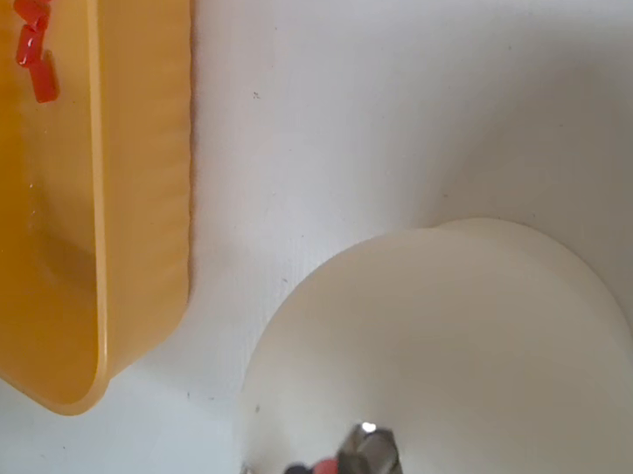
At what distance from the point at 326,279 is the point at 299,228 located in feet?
0.380

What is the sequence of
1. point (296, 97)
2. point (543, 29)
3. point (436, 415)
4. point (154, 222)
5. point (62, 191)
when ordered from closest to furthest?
point (436, 415) → point (543, 29) → point (296, 97) → point (154, 222) → point (62, 191)

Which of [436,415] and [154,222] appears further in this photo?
[154,222]

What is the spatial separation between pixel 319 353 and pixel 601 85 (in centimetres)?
12.4

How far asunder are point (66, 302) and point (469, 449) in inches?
11.94

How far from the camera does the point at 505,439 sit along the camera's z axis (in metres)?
0.130

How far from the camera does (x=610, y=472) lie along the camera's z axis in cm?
13.2

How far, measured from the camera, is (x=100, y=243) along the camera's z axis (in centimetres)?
24.4

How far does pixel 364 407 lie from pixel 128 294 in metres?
0.164

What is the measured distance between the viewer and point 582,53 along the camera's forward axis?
186mm

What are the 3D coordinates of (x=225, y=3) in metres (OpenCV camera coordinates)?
(-0.041, -0.100, 0.257)

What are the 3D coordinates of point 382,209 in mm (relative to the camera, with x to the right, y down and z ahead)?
(27, -12, 242)

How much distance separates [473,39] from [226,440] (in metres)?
0.237

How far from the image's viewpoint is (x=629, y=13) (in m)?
0.176

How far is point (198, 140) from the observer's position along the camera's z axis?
289 millimetres

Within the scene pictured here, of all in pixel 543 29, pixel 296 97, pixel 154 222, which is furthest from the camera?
pixel 154 222

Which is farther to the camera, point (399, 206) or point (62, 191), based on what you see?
point (62, 191)

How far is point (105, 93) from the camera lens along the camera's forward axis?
0.745 feet

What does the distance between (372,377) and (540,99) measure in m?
0.115

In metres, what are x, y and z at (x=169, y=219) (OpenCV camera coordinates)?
(-0.071, -0.009, 0.285)

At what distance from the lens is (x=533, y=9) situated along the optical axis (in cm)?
19.0

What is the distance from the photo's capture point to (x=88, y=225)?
353 millimetres

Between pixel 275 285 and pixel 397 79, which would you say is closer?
pixel 397 79
